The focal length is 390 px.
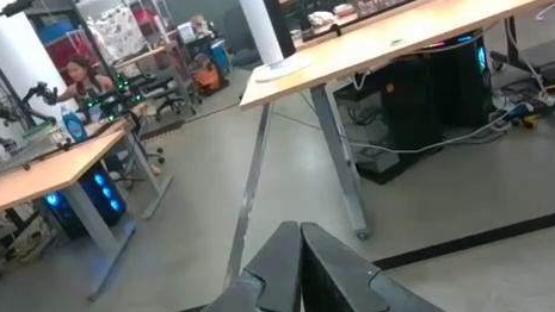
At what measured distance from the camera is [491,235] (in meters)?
1.542

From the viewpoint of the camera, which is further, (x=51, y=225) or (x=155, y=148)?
(x=155, y=148)

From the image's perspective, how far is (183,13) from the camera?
5.080m

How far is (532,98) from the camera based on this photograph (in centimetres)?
222.6

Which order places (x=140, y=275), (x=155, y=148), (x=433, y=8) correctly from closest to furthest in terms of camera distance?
(x=433, y=8) → (x=140, y=275) → (x=155, y=148)

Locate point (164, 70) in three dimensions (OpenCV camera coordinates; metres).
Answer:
(-1.498, -1.119, 5.079)

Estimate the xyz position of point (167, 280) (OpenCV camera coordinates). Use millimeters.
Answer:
(-593, 672, 2035)

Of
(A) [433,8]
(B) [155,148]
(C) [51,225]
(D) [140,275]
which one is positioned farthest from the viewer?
(B) [155,148]

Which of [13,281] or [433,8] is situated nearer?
[433,8]

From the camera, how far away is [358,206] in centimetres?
182.2

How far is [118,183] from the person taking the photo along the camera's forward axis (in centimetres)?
323.2

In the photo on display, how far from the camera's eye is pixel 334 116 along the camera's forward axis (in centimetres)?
198.7

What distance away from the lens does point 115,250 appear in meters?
2.393

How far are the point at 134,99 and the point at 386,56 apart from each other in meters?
2.020

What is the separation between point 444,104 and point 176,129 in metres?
3.381

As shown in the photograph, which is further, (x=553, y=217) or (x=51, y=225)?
(x=51, y=225)

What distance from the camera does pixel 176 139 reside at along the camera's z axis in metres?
4.420

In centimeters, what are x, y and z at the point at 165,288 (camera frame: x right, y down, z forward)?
(-58.8, 69.6, 197.2)

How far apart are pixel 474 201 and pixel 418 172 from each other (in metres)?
0.398

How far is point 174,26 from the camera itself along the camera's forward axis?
5.104m

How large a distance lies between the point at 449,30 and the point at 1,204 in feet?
7.369

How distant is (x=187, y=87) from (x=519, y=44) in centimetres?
387.6

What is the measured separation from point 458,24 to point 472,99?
0.863 metres
